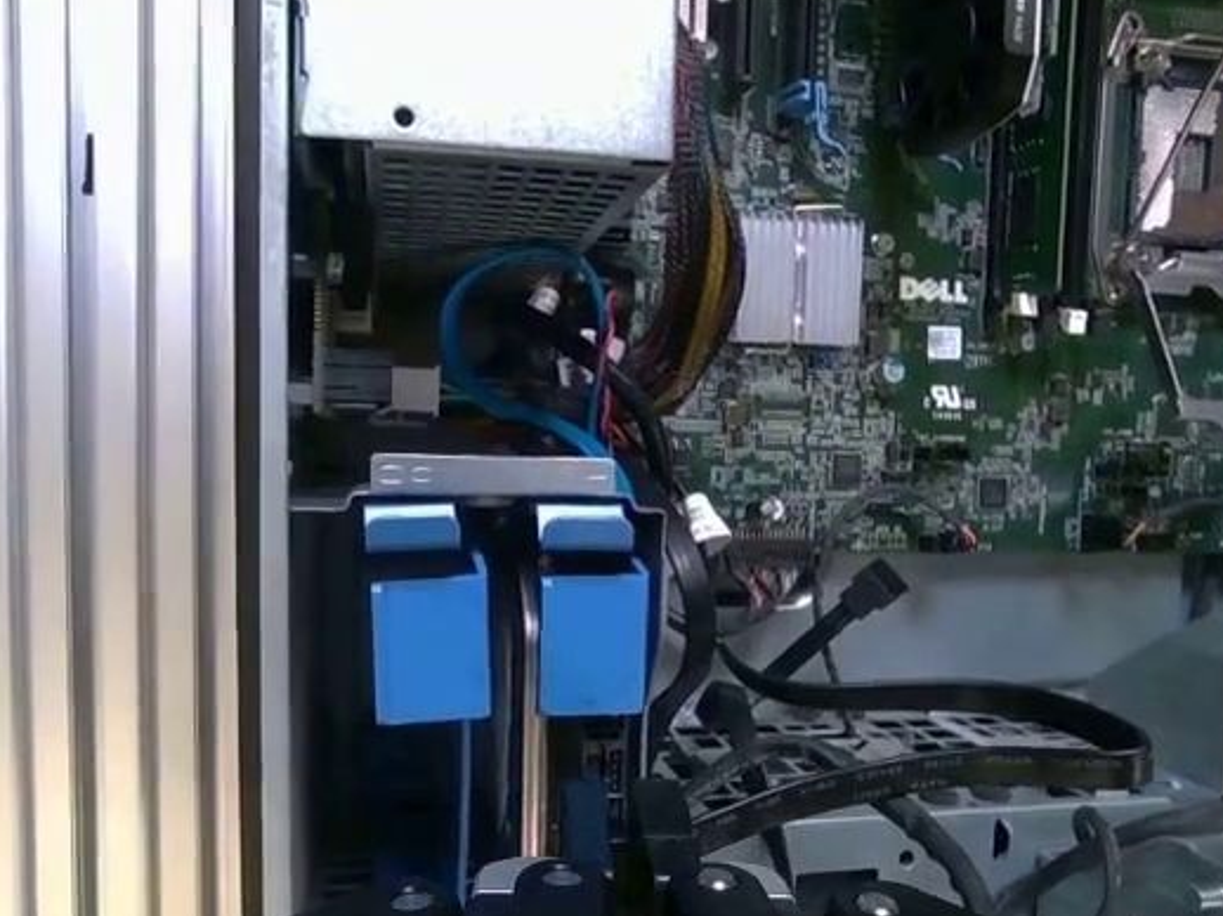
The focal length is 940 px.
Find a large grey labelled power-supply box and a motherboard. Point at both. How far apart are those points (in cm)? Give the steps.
Large grey labelled power-supply box: pixel (496, 81), depth ≈ 15.1 cm
Motherboard: pixel (1056, 393), depth ≈ 33.5 cm
Gap across the image ≈ 19.5 cm
Depth gap = 33.5 - 15.1 = 18.4 cm
Straight-line distance = √(gap across the image² + depth gap²) = √(19.5² + 18.4²) = 26.8 cm
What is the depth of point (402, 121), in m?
0.15
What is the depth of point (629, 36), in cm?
15.5
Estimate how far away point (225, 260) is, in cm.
30.5
